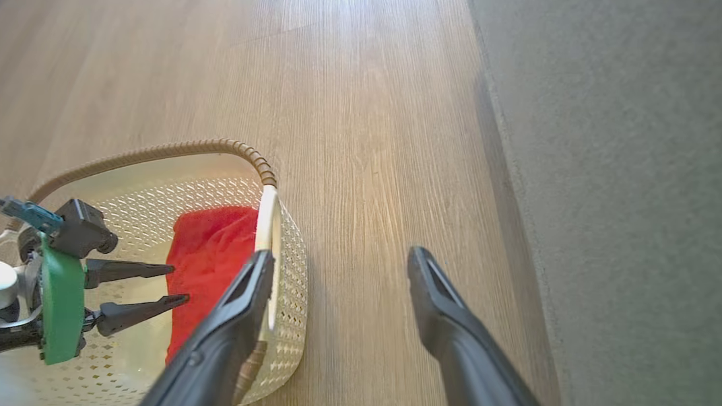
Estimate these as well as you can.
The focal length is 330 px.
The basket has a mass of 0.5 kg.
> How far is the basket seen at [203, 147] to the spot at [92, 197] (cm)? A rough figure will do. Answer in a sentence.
The distance is about 13 cm.
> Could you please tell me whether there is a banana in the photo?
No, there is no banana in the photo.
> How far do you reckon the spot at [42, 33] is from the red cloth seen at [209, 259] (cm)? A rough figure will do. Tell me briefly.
Around 96 cm.
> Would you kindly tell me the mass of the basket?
The basket has a mass of 0.5 kg.
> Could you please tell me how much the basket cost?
Can't tell from the photo.
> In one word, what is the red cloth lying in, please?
Basket
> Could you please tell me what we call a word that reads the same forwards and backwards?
A palindrome
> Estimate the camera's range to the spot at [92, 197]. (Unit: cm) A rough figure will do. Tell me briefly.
Around 31 cm.
